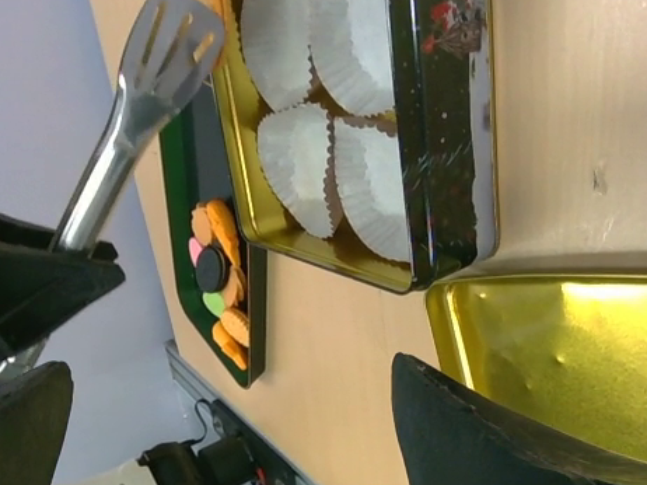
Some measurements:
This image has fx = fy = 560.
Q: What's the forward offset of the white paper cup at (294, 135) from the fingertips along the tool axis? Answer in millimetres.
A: 234
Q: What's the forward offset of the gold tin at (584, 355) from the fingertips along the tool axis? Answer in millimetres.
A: 55
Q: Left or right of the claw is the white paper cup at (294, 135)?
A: right
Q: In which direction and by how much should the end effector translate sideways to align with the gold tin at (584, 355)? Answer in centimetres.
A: 15.5 right
